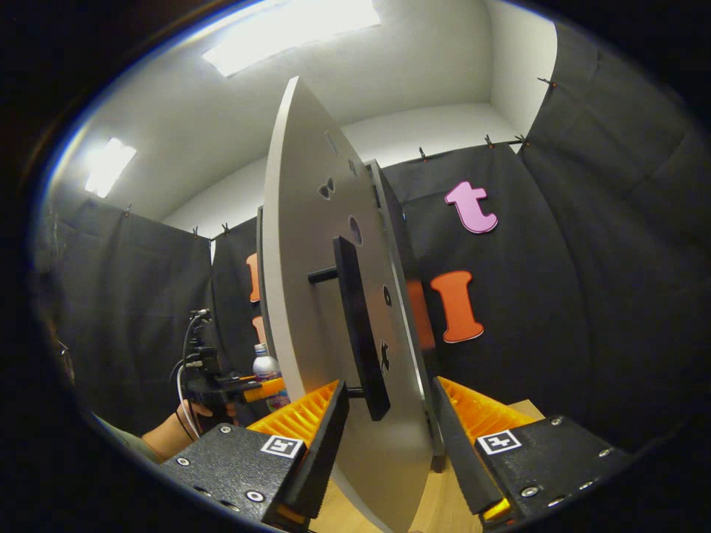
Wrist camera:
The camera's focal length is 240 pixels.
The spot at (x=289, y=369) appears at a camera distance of 14 cm.
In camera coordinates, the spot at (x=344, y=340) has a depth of 20 cm.
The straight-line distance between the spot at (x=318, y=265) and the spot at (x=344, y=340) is 8 cm.
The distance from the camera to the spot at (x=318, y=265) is 20 cm.
